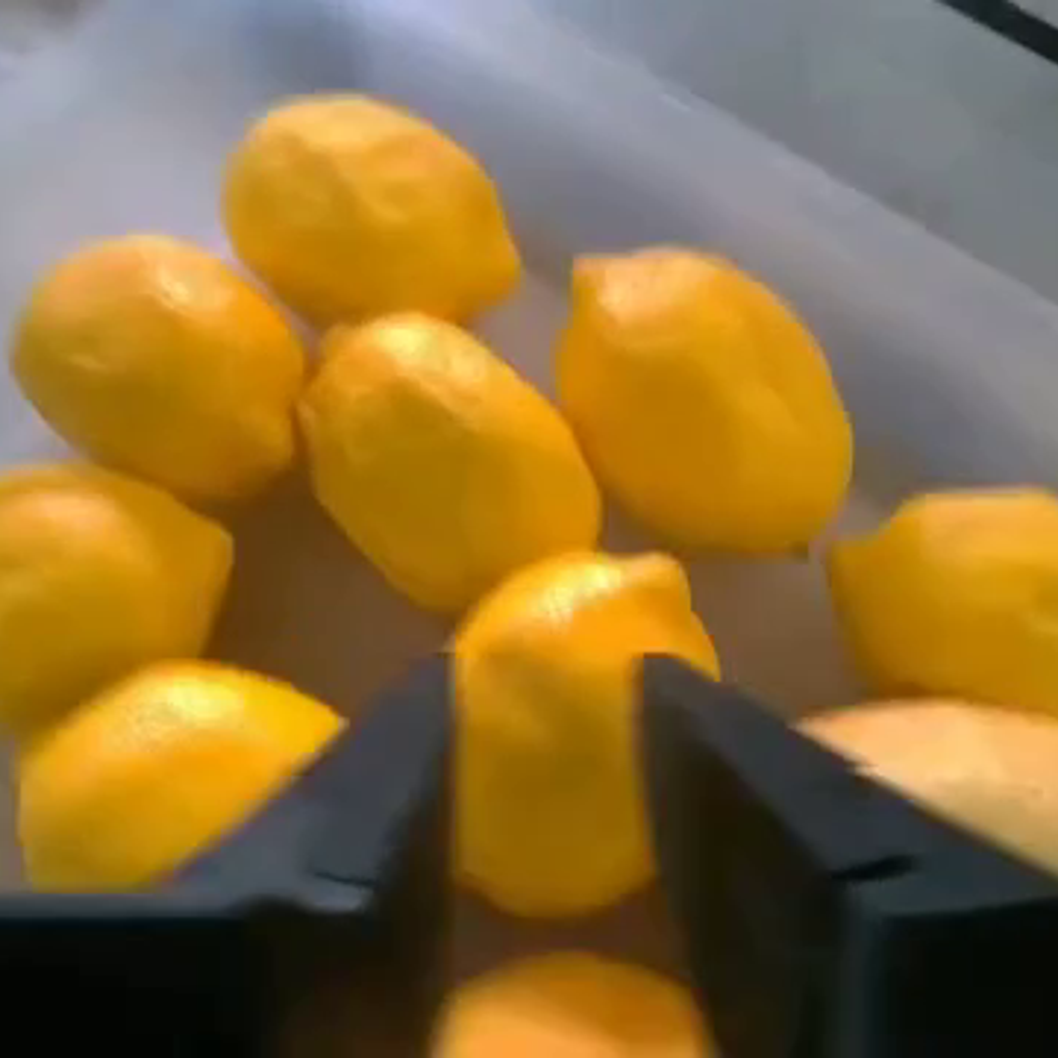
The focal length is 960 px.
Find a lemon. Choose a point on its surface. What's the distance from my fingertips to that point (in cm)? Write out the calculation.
Where the fingertips would meet: pixel (565, 693), depth ≈ 10.9 cm
Lemon: pixel (551, 730), depth ≈ 14.2 cm
Ahead = object depth - fingertip depth = 14.2 - 10.9 = 3.3 cm
Right of the fingertips ≈ 0.1 cm
Down from the fingertips ≈ 1.1 cm
Straight-line distance = √(ahead² + right² + down²) = √(3.3² + 0.1² + 1.1²) = 3.5 cm
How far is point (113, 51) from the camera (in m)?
0.269
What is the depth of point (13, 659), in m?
0.164
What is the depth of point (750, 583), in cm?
20.7
